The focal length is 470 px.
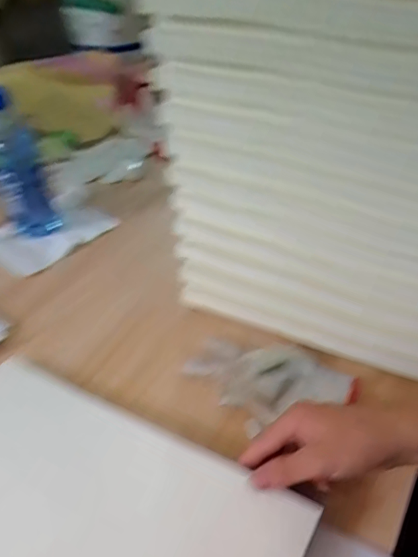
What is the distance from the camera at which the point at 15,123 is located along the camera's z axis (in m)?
0.669

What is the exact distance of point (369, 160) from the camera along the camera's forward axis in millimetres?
392

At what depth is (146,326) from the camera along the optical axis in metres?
0.585

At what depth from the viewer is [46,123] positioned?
1.068 meters

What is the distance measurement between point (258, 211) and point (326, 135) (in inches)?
4.17

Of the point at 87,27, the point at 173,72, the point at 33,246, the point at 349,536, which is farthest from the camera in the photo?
the point at 87,27

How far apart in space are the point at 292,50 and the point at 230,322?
1.000ft

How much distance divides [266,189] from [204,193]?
0.074m

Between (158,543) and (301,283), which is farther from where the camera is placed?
(301,283)

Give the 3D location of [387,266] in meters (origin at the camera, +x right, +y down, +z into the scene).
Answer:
(0.170, -0.011, 0.436)

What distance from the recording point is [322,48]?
354 millimetres

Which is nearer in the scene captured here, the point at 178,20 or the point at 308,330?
the point at 178,20

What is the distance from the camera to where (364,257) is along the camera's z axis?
0.444 metres

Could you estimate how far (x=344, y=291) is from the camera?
477 millimetres

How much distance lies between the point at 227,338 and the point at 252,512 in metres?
0.210

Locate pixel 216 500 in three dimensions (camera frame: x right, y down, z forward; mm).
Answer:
(6, 194, 399)

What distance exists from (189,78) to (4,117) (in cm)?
34.3

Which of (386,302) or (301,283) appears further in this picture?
(301,283)

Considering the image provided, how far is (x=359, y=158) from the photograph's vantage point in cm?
39.7

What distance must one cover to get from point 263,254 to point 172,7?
24.0 centimetres

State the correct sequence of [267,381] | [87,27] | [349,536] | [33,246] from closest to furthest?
[349,536], [267,381], [33,246], [87,27]

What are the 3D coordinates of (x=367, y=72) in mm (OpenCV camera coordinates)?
(120, -154, 354)

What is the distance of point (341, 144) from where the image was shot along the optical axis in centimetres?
40.1
